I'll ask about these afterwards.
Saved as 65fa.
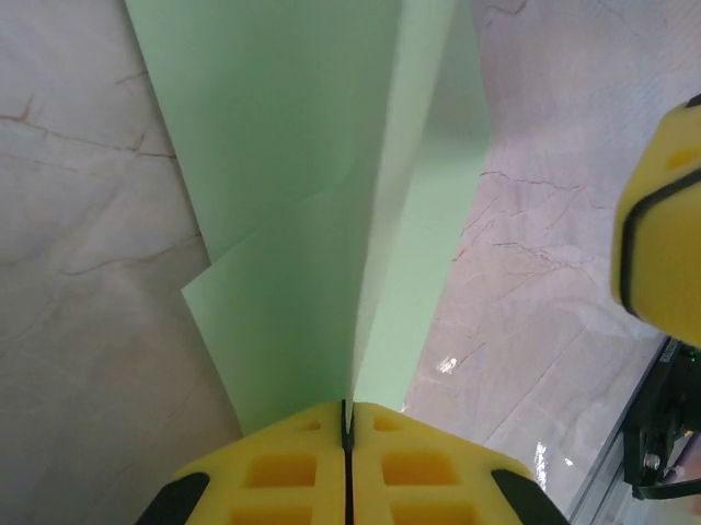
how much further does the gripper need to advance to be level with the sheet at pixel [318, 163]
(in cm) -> ~2.7 cm
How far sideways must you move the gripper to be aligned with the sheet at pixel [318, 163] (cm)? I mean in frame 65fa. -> left 0.6 cm
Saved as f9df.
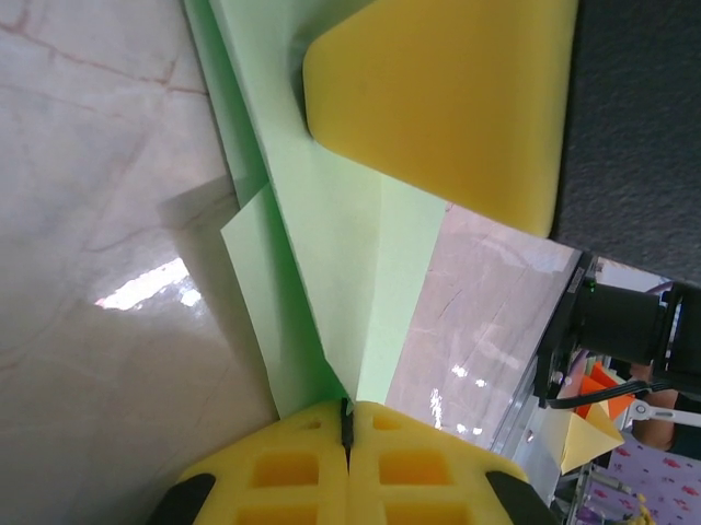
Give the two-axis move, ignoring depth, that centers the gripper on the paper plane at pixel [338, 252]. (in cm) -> left 0.2 cm and up 3.9 cm
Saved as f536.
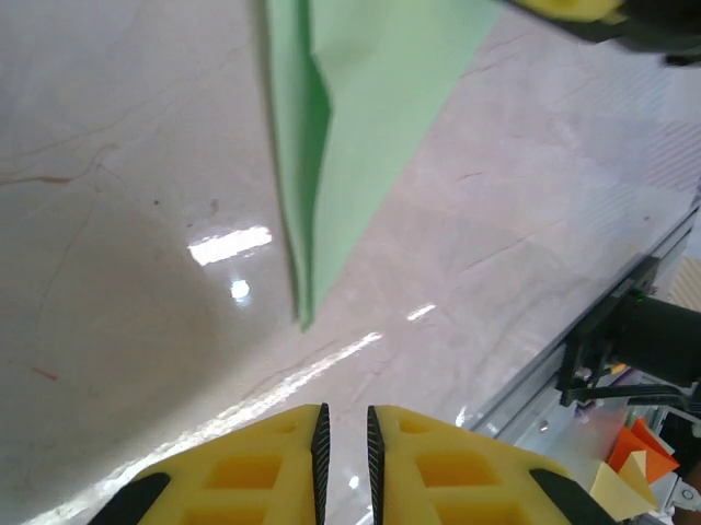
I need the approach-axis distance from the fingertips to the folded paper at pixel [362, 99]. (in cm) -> ~4.6 cm
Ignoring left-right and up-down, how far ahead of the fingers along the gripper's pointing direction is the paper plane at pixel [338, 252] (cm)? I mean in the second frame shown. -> ~0.6 cm
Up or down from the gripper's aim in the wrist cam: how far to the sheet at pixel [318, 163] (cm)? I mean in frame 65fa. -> up 5.1 cm
